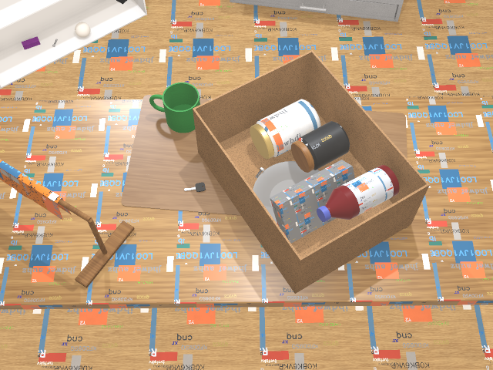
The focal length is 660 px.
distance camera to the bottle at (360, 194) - 1.31 m.
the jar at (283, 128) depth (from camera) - 1.44 m.
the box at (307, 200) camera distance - 1.33 m.
